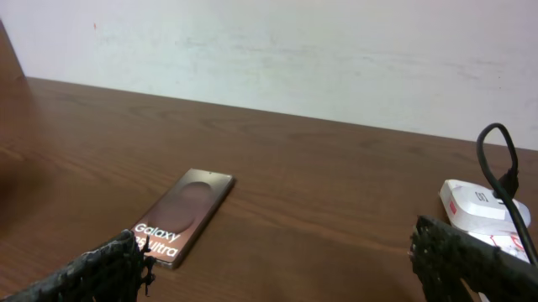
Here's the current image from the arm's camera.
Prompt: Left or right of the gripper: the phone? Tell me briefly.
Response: The answer is left.

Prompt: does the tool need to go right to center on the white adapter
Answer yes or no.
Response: Yes.

